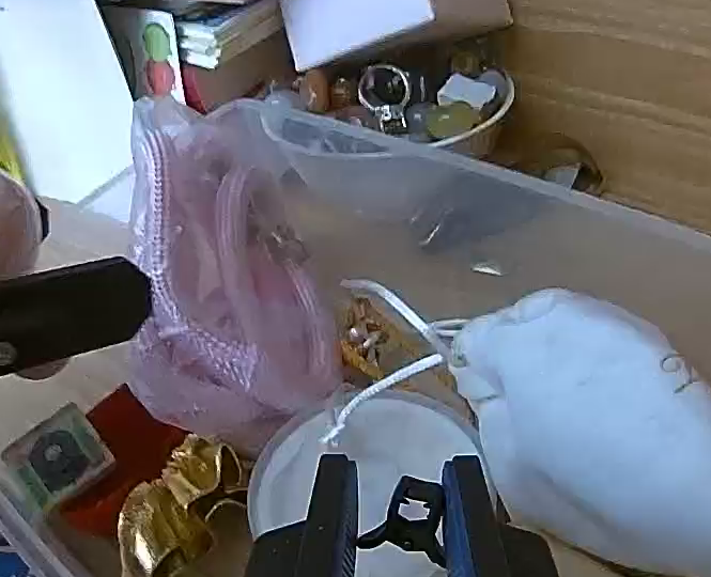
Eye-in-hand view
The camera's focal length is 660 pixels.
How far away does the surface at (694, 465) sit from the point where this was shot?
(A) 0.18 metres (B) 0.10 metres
(B) 0.10 metres
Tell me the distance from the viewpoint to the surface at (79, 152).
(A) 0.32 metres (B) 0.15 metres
(A) 0.32 metres
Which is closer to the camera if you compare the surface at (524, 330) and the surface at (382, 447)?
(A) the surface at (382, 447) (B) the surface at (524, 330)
(B) the surface at (524, 330)
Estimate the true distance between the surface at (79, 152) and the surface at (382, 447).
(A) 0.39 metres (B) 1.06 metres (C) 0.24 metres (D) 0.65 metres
(C) 0.24 metres
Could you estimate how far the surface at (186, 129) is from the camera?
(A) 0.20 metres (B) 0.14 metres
(A) 0.20 metres
